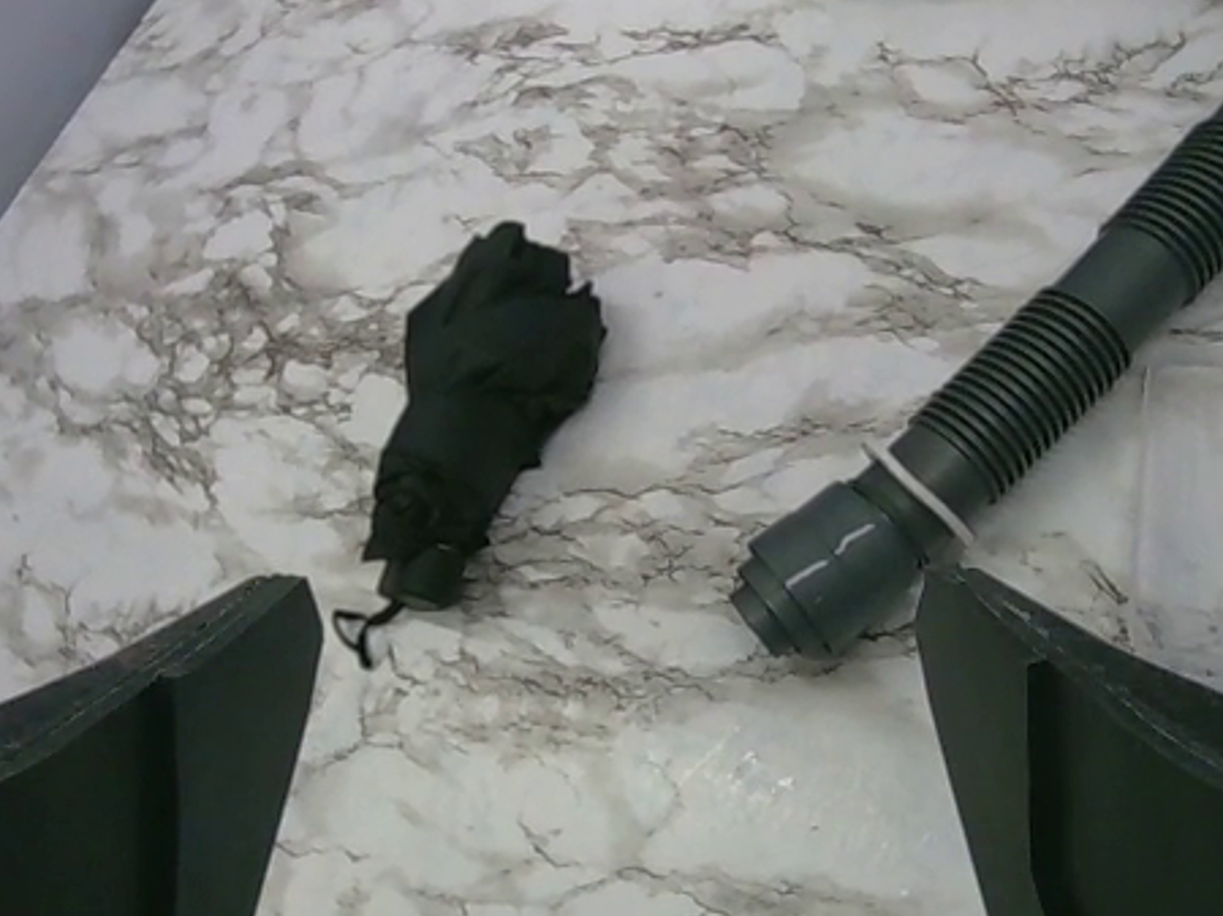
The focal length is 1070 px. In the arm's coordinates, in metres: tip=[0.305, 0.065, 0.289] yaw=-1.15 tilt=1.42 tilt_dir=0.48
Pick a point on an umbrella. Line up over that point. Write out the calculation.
Umbrella: at (504, 341)
Where the gripper would land: (913, 891)
Gap right in the picture ≈ -0.141 m
Gap up in the picture ≈ 0.228 m
Picture right, in the arm's axes = (cos(yaw), sin(yaw)) = (cos(-1.15), sin(-1.15)) = (0.408, -0.913)
Picture up, in the arm's axes = (-sin(yaw), cos(yaw)) = (0.913, 0.408)
Move = gap right · picture right + gap up · picture up = -0.141 · (0.408, -0.913) + 0.228 · (0.913, 0.408) = (0.151, 0.222) m
Target = tip + move = (0.305, 0.065) + (0.151, 0.222) = (0.456, 0.287) m
Distance to move = √(0.151² + 0.222²) = 0.268 m
Lined up before moving (within 0.02 m)? 0.268 ≥ 0.02, so no
